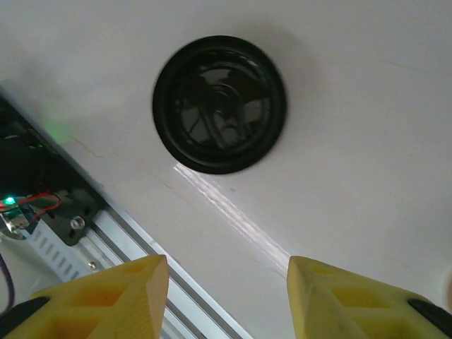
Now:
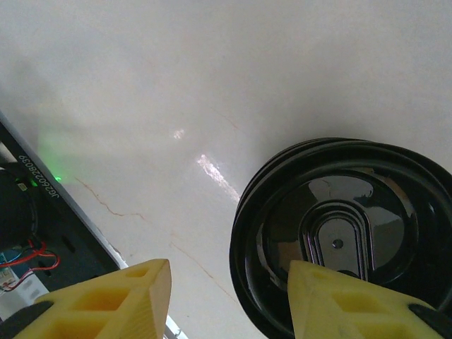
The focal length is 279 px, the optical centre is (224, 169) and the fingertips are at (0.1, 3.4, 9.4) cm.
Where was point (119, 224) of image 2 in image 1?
[101, 164]
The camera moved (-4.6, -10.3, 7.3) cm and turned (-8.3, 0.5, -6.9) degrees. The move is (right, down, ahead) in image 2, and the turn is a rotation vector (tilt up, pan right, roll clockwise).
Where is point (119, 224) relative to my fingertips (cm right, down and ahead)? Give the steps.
Same point in image 1: (101, 164)
Lens distortion: small
Without the rotation = (101, 164) rotated by (8.3, -0.5, 6.9) degrees = (100, 108)
Shift in y = 108 − 224 = -116 px
Pixels from centre = 108 − 169 = -61 px
Depth = (focal length × move down − pixels from centre × move ahead) / shift = (279 × (-10.3) − (-61) × 7.3) / (-116) = (-2873.7 − (-445.3)) / (-116) = -2428.4 / (-116) = 20.9 cm
Right of the camera = (x − centre x) × depth / focal length = (119 − 224) × 20.9 / 279 = -7.9 cm
Down from the camera = (y − centre y) × depth / focal length = (224 − 169) × 20.9 / 279 = 4.1 cm
From the fingertips = (right, down, depth) − fingertips = (-7.9, 4.1, 20.9) − (0.1, 3.4, 9.4) = (-8.0, 0.7, 11.5) cm
Would the fingertips close on that exact spot? no
